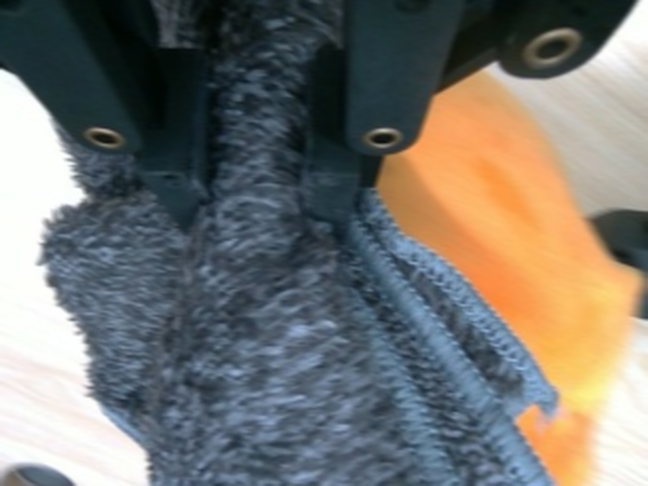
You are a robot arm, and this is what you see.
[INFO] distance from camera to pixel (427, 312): 0.09m.
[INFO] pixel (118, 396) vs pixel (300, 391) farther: Pixel (118, 396).
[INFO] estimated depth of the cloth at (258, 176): 0.08m.
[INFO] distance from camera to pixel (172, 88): 0.08m.
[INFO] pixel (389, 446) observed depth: 0.08m.
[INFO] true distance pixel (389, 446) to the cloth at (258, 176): 0.05m.
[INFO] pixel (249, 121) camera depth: 0.08m.
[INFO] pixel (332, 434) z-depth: 0.08m.
